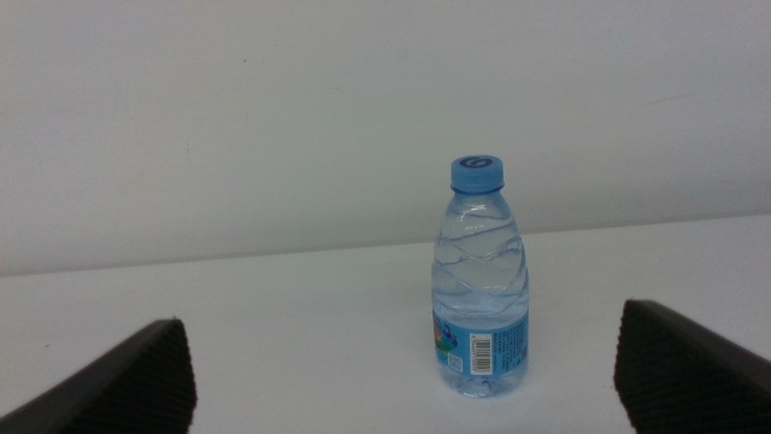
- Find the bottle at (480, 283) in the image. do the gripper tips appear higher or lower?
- Lower.
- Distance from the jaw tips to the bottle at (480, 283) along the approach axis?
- Around 198 millimetres.
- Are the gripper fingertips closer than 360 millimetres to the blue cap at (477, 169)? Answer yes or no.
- Yes.
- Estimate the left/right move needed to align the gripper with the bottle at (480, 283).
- Right by 52 millimetres.
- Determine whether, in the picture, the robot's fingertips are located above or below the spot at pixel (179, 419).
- Above.
